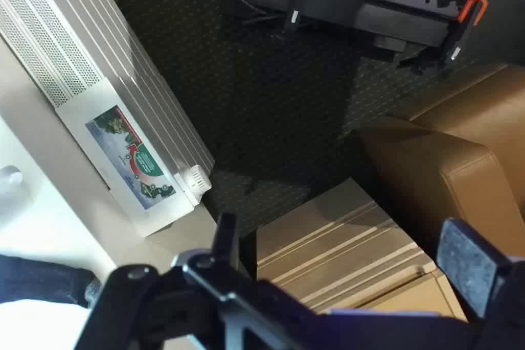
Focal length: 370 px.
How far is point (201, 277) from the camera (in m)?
0.108
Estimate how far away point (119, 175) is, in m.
0.760
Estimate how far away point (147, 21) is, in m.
1.257
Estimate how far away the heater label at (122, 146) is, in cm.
71.2
